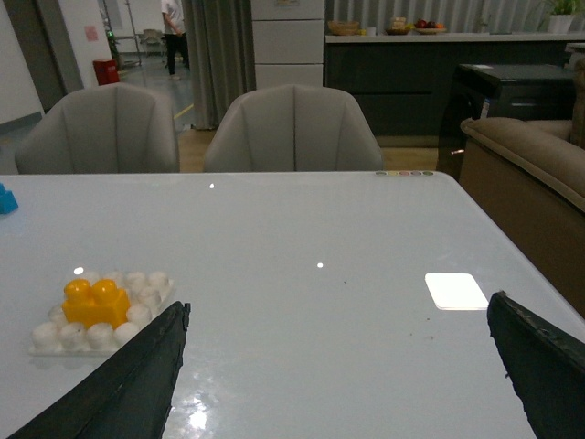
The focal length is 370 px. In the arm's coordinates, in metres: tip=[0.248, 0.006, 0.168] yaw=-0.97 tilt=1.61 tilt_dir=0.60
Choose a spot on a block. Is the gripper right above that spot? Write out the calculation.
Block: at (96, 305)
Going straight down, the gripper lands: below the picture
Error right in the picture ≈ -0.240 m
Error up in the picture ≈ 0.244 m
Picture right, in the arm's axes = (cos(yaw), sin(yaw)) = (cos(-0.97), sin(-0.97)) = (0.565, -0.825)
Picture up, in the arm's axes = (-sin(yaw), cos(yaw)) = (0.825, 0.565)
Move = error right · picture right + error up · picture up = -0.240 · (0.565, -0.825) + 0.244 · (0.825, 0.565) = (0.066, 0.336) m
Goal = tip + move = (0.248, 0.006) + (0.066, 0.336) = (0.314, 0.342) m
Distance to move = √(0.066² + 0.336²) = 0.342 m
Lined up (within 0.02 m)? 0.342 ≥ 0.02, so no
